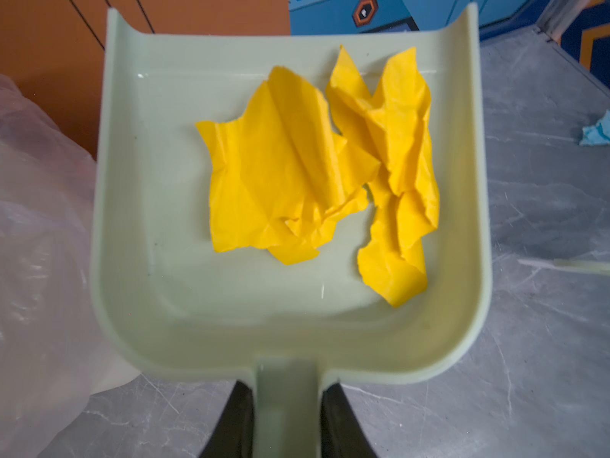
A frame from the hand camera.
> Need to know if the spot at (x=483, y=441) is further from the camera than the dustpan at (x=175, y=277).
yep
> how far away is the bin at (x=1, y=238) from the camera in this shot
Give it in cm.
14
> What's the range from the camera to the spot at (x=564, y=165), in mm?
446
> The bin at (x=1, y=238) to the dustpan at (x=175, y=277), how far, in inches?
5
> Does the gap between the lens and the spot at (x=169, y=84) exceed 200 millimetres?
nope
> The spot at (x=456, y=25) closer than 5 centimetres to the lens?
nope
